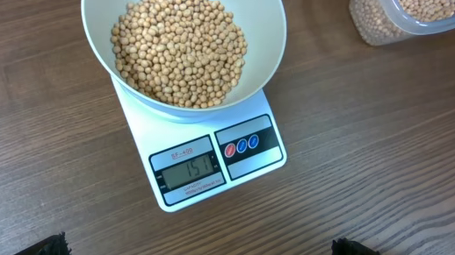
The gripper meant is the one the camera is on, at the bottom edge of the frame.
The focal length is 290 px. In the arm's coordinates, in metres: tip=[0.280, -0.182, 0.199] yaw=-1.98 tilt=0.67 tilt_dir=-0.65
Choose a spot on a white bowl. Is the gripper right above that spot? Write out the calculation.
White bowl: at (256, 8)
Where the gripper would land: (170, 222)
Error right in the picture ≈ 0.072 m
Error up in the picture ≈ 0.206 m
Picture right, in the arm's axes = (cos(yaw), sin(yaw)) = (cos(-1.98), sin(-1.98)) = (-0.398, -0.917)
Picture up, in the arm's axes = (-sin(yaw), cos(yaw)) = (0.917, -0.398)
Move = error right × picture right + error up × picture up = 0.072 × (-0.398, -0.917) + 0.206 × (0.917, -0.398) = (0.160, -0.148) m
New position = tip + move = (0.280, -0.182) + (0.160, -0.148) = (0.440, -0.330) m
Length of the move = √(0.160² + (-0.148)²) = 0.218 m
Lined up (within 0.02 m)? 0.218 ≥ 0.02, so no
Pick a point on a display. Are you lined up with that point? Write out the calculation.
Display: at (194, 168)
Where the gripper would land: (170, 222)
Error right in the picture ≈ 0.023 m
Error up in the picture ≈ 0.056 m
Picture right, in the arm's axes = (cos(yaw), sin(yaw)) = (cos(-1.98), sin(-1.98)) = (-0.398, -0.917)
Picture up, in the arm's axes = (-sin(yaw), cos(yaw)) = (0.917, -0.398)
Move = error right × picture right + error up × picture up = 0.023 × (-0.398, -0.917) + 0.056 × (0.917, -0.398) = (0.042, -0.043) m
New position = tip + move = (0.280, -0.182) + (0.042, -0.043) = (0.322, -0.225) m
Length of the move = √(0.042² + (-0.043)²) = 0.060 m
Lined up (within 0.02 m)? 0.060 ≥ 0.02, so no
